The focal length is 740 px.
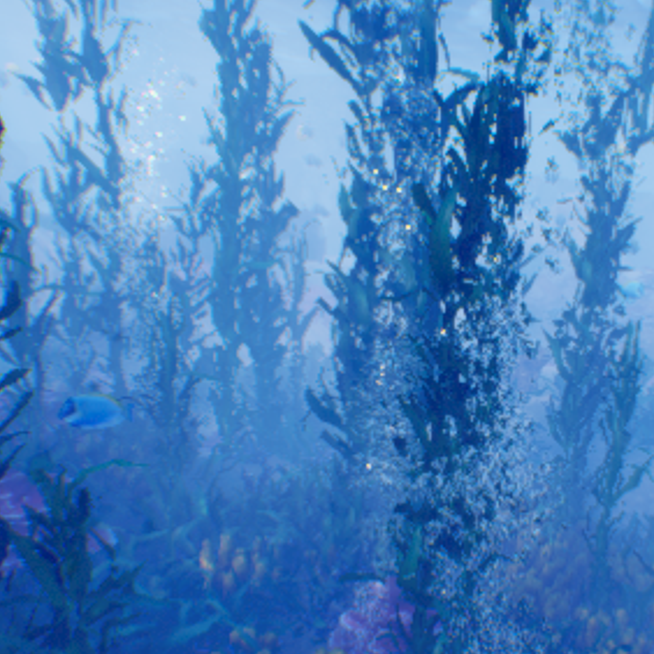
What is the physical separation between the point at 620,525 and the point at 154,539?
7702mm

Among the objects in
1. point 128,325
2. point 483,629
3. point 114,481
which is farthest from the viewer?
point 128,325

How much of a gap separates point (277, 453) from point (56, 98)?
21.0 ft

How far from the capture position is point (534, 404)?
53.1 ft

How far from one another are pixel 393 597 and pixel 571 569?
3.41m

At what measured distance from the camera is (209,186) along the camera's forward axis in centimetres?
4940

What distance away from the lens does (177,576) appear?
9.46 m

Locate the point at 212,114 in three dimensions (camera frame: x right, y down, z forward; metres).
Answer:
(-3.60, -7.25, 28.35)

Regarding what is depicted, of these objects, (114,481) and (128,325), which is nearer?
(114,481)

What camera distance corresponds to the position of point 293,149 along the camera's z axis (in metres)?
46.0

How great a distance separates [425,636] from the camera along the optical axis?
659 cm

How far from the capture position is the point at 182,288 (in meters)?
13.5

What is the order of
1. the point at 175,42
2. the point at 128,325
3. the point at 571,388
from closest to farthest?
the point at 571,388
the point at 128,325
the point at 175,42

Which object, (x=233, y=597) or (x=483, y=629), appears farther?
(x=233, y=597)

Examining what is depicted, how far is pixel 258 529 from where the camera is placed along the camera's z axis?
10114 millimetres

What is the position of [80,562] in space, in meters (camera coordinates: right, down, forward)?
(-1.77, 1.81, 6.00)

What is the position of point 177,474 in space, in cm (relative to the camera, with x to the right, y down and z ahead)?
(-182, 197, 1016)

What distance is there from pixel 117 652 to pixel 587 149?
8241 millimetres

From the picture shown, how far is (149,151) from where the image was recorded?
4818 centimetres

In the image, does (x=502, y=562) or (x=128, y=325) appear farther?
(x=128, y=325)

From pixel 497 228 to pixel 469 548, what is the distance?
8.93ft

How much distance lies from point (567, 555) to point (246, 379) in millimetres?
9261

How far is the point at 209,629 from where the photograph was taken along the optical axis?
837 cm
